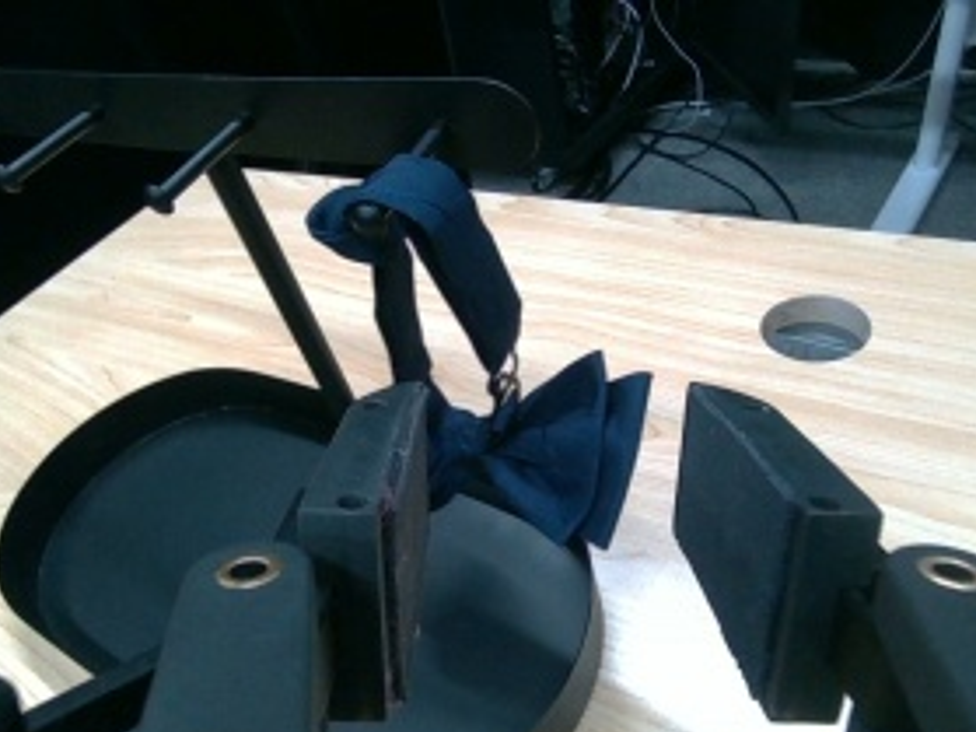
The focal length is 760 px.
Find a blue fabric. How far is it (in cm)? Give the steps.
Position in the image: (540, 457)
Opposite edges: (315, 205), (618, 521)
Apparent size = √((618 − 315)² + (521 − 205)²) = 438 px
Physical size ≈ 11.4 cm
Distance from the camera = focal length × physical size / apparent size = 760 × 11.4 / 438 = 19.8 cm
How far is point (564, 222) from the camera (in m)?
0.481
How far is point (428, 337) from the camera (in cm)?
42.7
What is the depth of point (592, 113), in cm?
172.6
